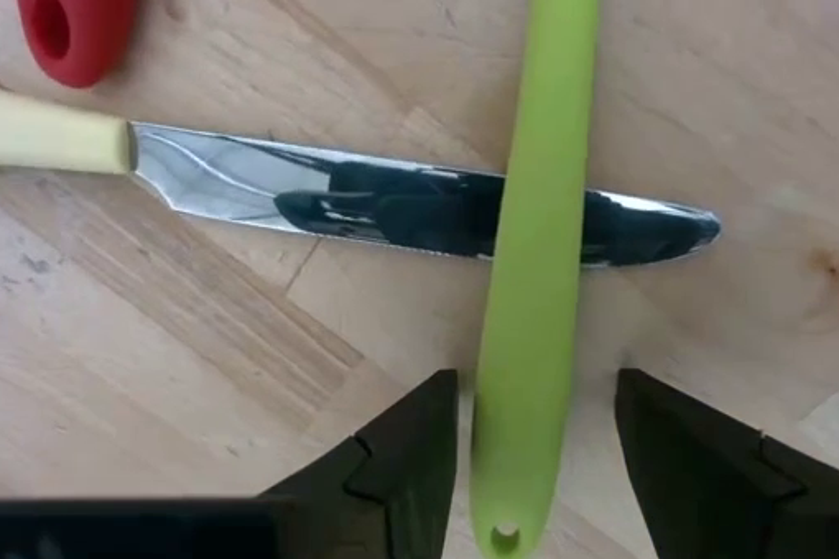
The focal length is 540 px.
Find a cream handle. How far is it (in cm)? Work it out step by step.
Position in the image: (38, 127)
Edge pixels: (39, 167), (44, 103)
Size in pixels = sqrt((44 - 39)**2 + (167 - 103)**2) = 64 px
True size ~ 1.1 cm
Distance from the camera = focal length * true size / size in pixels = 540 * 1.1 / 64 = 9.3 cm
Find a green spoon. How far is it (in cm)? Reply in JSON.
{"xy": [530, 247], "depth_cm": 8.3}
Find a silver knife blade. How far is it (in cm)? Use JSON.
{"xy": [400, 194], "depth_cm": 9.1}
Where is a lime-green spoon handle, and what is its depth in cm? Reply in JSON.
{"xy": [530, 281], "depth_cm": 8.4}
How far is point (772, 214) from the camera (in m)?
0.089
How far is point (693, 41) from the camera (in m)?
0.081
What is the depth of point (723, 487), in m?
0.067
